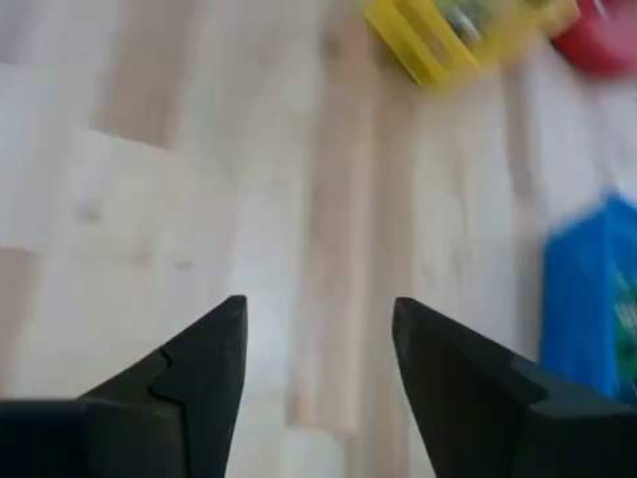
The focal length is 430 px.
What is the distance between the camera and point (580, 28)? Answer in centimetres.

42.7 cm.

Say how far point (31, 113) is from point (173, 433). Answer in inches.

9.1 in.

